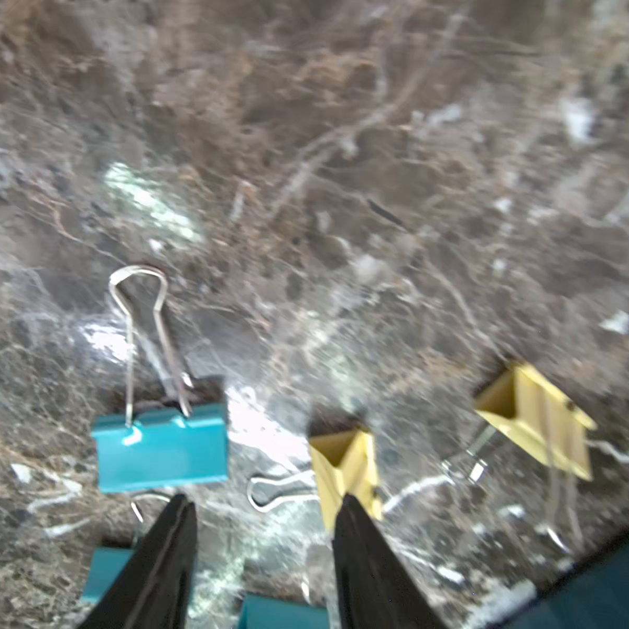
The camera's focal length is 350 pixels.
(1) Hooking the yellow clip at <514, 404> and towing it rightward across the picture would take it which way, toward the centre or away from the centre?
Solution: Away from the centre
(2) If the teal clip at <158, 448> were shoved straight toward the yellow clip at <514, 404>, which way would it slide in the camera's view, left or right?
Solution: Right
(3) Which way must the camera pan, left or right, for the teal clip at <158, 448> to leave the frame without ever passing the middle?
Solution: Right
